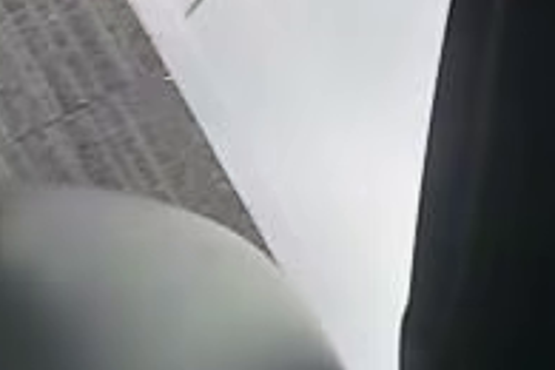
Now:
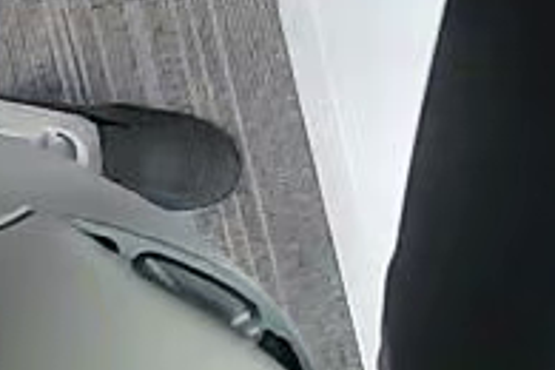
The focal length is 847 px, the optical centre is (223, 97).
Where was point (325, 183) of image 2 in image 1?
[271, 240]
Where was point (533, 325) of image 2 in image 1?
on the gripper
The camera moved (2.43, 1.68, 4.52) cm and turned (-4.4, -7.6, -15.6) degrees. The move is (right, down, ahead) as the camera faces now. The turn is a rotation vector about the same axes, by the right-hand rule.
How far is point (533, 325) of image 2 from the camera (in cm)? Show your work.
Same point in image 1: it moves with the camera, so can't triangulate
Estimated depth ≈ 5.1 cm
